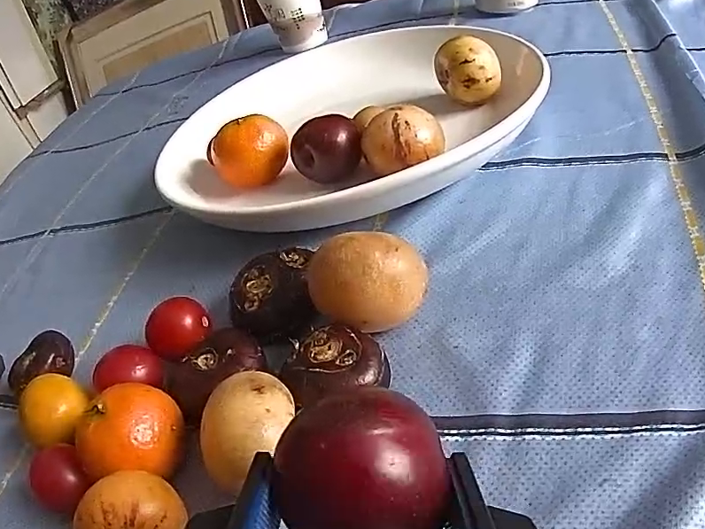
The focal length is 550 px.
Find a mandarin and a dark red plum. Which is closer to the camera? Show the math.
Mandarin: at (251, 150), depth ≈ 29.7 cm
Dark red plum: at (361, 478), depth ≈ 10.1 cm
Compare the depths: 10.1 < 29.7
Closer: dark red plum
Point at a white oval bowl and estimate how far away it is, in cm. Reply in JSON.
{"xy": [385, 67], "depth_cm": 39.6}
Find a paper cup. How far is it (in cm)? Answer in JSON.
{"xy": [292, 10], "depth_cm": 50.5}
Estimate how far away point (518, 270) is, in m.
0.228
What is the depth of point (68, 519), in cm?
19.7
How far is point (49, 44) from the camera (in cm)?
136.0
